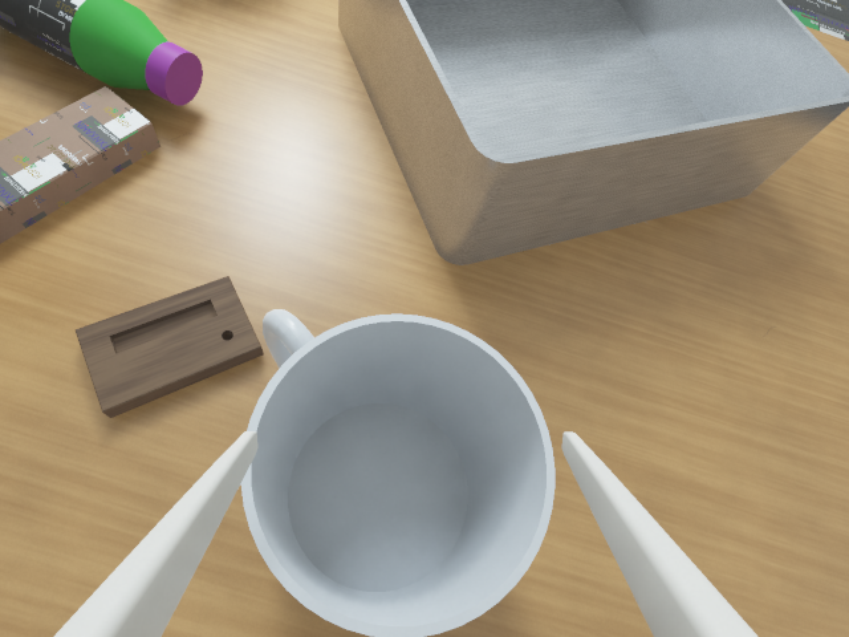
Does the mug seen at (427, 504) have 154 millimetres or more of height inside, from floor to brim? No
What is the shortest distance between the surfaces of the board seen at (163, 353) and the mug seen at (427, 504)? 22 millimetres
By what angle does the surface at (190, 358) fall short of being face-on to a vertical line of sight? 0 degrees
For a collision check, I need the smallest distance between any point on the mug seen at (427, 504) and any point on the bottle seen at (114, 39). 166 millimetres
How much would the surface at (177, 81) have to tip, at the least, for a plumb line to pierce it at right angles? 90 degrees
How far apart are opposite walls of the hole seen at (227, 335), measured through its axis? 5 millimetres
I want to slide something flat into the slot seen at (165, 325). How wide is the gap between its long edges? 10 millimetres
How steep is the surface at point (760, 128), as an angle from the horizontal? 90 degrees
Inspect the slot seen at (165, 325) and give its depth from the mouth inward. 4 millimetres
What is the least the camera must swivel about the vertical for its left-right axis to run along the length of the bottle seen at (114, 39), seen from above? 27 degrees
